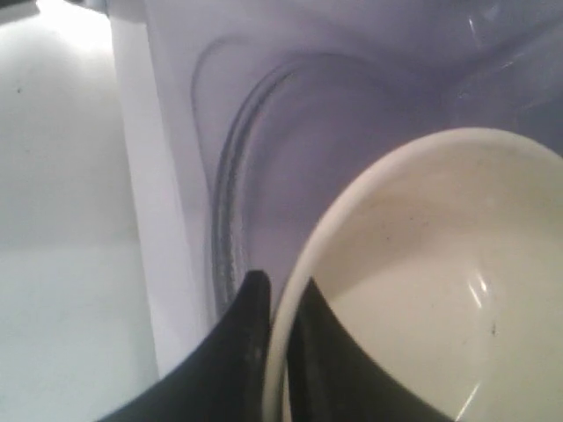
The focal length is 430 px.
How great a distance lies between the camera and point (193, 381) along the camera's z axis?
0.068 m

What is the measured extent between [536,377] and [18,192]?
189 millimetres

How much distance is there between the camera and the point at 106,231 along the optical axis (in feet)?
0.548

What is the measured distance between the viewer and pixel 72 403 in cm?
13.9

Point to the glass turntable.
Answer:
(232, 201)

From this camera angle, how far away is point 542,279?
15.4cm

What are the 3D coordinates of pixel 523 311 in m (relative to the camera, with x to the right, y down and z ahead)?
(0.087, 0.043, 0.157)

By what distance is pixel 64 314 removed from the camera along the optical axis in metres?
0.146

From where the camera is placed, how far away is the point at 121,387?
15.0 cm

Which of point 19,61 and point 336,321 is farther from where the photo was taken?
point 19,61

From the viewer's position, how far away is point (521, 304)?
0.158m

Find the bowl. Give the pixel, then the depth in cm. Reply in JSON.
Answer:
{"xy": [439, 291], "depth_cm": 15.7}

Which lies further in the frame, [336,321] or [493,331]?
[493,331]

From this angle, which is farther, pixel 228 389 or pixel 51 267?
pixel 51 267

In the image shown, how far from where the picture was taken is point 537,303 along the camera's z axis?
0.155 metres

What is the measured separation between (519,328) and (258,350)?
12.0cm

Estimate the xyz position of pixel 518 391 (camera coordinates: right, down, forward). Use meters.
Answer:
(0.083, 0.069, 0.152)
